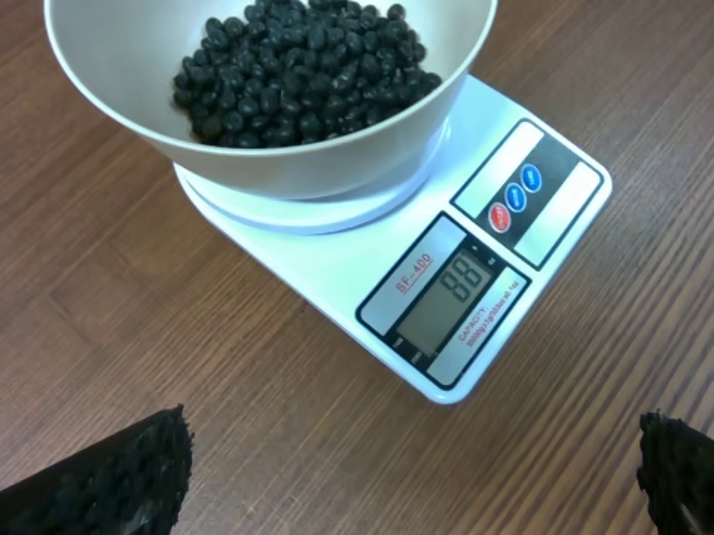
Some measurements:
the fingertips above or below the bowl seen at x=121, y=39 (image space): Below
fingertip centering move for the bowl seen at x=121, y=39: Left 0.13 metres, then up 0.07 metres
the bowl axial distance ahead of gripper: 0.16 metres
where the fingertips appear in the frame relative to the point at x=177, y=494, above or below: Above
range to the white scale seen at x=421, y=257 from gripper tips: 0.14 metres
